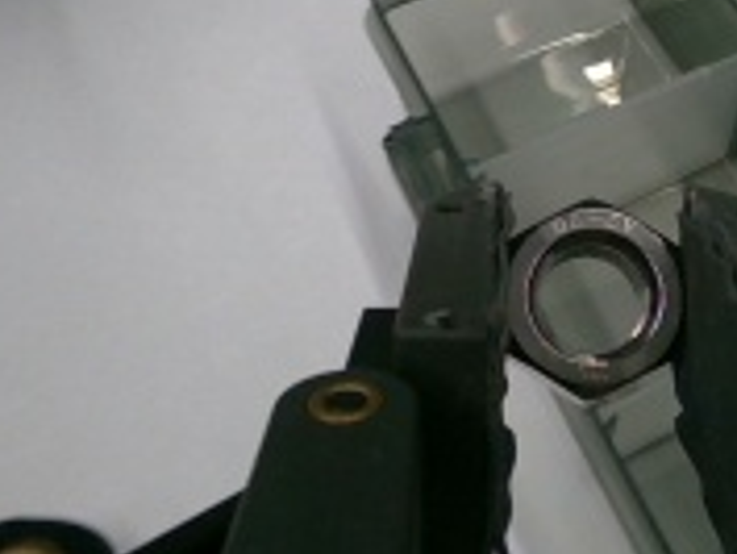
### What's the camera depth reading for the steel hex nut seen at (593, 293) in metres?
0.148 meters.

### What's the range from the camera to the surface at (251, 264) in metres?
0.209 meters.

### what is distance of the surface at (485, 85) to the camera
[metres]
0.215 meters.

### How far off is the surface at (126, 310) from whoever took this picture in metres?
0.211 meters.

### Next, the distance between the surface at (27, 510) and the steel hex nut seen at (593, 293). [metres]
0.123 meters.

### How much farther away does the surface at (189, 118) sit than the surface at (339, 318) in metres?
0.030 meters.

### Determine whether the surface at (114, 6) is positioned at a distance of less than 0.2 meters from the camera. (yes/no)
No.

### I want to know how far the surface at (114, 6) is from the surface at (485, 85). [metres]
0.106 meters.

